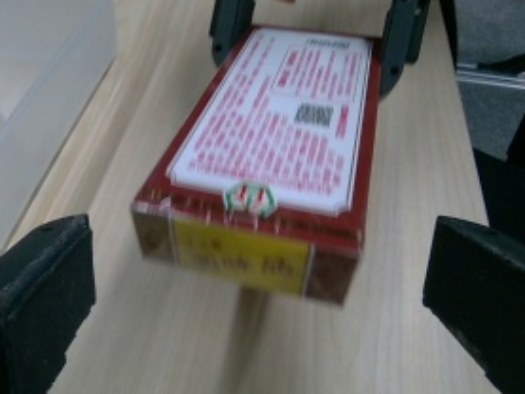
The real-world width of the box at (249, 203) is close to 56 mm.
